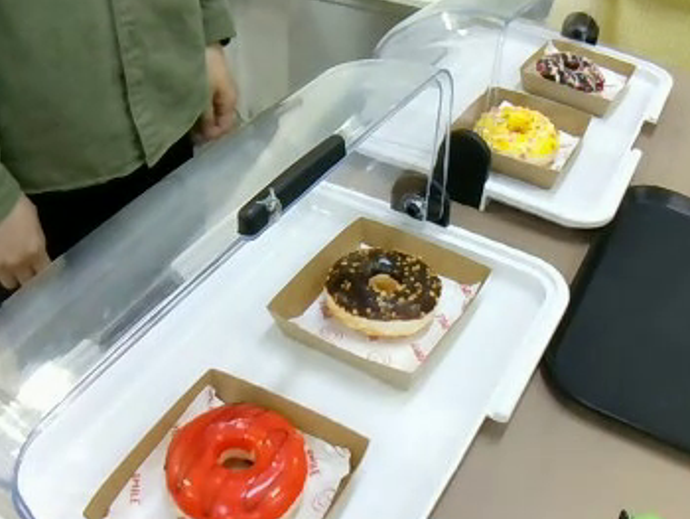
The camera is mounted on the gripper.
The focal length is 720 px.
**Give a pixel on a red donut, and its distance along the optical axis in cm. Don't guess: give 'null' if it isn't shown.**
x=237, y=468, 43.5cm

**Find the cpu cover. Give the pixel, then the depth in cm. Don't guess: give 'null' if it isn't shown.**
null

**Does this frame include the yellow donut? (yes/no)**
yes

